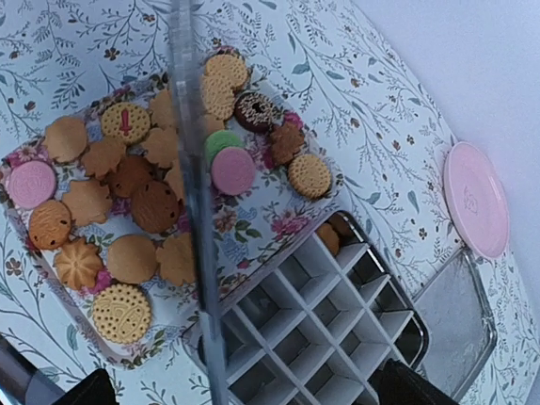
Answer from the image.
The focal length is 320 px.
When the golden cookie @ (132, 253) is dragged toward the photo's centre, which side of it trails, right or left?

left

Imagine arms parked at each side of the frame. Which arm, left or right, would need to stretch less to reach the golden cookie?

left

